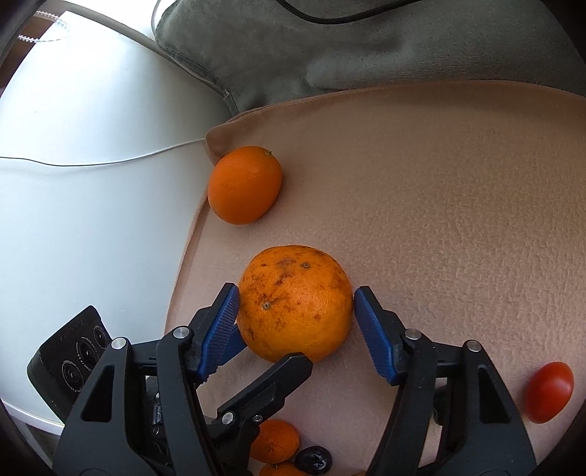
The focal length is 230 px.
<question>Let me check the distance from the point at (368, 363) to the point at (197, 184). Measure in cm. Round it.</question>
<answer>The distance is about 28 centimetres.</answer>
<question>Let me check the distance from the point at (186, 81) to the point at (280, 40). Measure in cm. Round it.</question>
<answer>The distance is about 16 centimetres.</answer>
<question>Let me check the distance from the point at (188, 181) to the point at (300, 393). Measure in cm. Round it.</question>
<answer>The distance is about 27 centimetres.</answer>
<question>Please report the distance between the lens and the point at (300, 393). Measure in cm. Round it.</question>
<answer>The camera is 13 centimetres from the point at (300, 393).</answer>
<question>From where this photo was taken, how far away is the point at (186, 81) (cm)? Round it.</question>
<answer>I'd say 23 centimetres.</answer>
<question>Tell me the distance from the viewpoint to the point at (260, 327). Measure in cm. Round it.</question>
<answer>Roughly 11 centimetres from the viewpoint.</answer>
